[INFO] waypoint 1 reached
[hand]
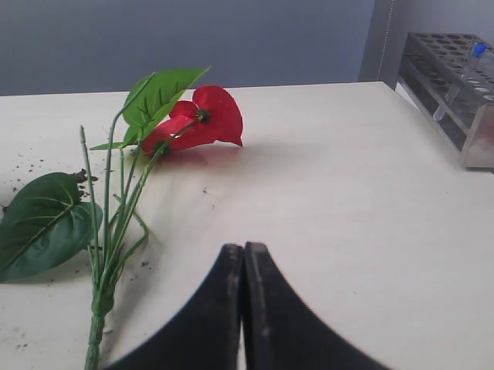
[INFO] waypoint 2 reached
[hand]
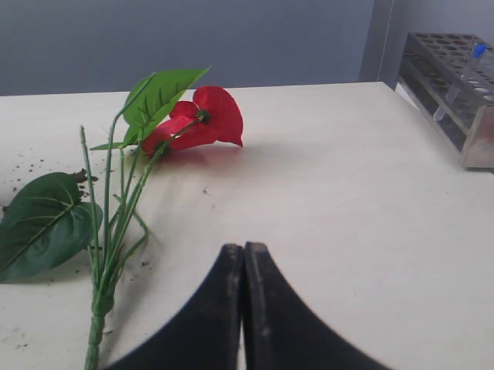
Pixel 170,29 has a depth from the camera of 95.2 cm.
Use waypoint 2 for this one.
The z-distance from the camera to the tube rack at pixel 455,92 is 49.7 cm.
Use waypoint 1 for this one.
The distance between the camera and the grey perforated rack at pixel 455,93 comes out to 49.7 cm.
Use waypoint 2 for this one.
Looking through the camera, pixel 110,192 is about 43.5 cm away.
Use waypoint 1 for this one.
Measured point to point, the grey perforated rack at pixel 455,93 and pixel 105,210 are 44.7 cm apart.
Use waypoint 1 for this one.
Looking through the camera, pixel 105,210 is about 36.0 cm away.
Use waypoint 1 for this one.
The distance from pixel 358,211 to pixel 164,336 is 37.5 cm.
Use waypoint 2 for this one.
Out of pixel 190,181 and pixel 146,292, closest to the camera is pixel 146,292.
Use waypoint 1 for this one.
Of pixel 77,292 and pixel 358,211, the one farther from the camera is pixel 358,211.
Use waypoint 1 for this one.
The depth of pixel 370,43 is 109.2 cm.
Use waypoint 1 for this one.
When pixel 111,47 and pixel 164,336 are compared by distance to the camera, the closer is pixel 164,336.
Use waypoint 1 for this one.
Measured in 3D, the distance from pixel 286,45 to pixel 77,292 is 87.4 cm.
